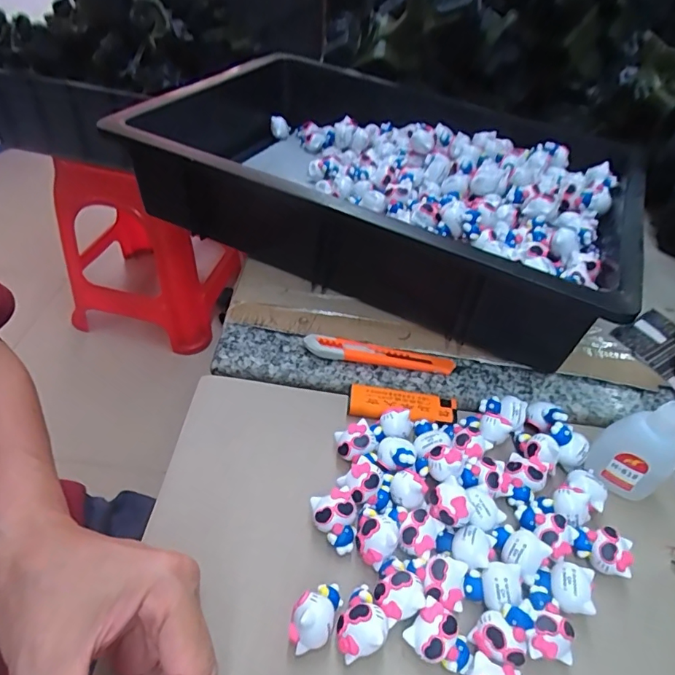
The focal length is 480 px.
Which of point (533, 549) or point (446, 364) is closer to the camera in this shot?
point (533, 549)

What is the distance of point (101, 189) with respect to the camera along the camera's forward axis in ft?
3.493

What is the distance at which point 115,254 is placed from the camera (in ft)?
4.791

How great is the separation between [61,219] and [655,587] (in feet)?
4.174

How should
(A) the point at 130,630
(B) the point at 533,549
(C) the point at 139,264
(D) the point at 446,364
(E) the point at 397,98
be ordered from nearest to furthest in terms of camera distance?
1. (A) the point at 130,630
2. (B) the point at 533,549
3. (D) the point at 446,364
4. (E) the point at 397,98
5. (C) the point at 139,264

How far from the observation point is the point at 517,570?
10.56 inches

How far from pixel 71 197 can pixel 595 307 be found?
1148mm

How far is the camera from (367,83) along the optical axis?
23.69 inches

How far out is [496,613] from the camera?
0.256 metres

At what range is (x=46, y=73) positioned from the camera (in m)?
0.925

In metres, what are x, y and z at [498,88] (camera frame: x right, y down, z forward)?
(0.205, -0.316, 0.611)

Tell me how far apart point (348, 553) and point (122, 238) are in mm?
1420

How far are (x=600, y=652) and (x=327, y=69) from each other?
64.5 centimetres

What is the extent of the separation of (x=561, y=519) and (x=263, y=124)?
0.554 meters

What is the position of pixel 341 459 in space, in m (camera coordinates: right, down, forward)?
(0.003, 0.084, 0.329)

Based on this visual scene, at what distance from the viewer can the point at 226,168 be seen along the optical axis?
1.251ft

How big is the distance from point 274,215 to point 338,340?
112 mm

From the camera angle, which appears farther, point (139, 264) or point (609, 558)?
point (139, 264)

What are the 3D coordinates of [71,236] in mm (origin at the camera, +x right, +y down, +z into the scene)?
(-640, -243, 1157)

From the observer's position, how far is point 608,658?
0.258 meters

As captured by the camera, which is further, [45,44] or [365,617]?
[45,44]

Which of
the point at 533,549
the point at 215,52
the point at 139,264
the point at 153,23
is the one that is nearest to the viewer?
the point at 533,549

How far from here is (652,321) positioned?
1.455 feet
